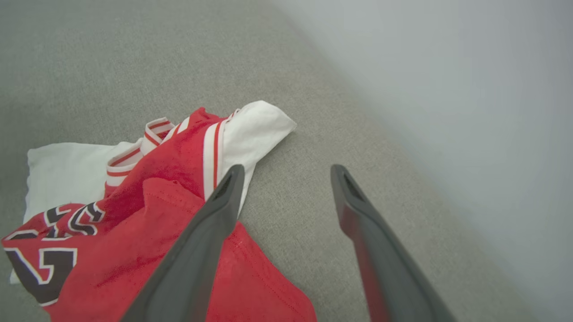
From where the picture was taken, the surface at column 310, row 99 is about 0.333 m away.
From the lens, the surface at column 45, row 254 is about 0.161 m away.
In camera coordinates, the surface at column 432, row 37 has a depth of 0.355 m.
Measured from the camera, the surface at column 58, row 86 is 0.263 m away.
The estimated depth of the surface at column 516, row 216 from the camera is 0.355 m.
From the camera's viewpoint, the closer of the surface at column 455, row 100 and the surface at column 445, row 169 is the surface at column 455, row 100.
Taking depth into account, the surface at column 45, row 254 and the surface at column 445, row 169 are 0.580 m apart.
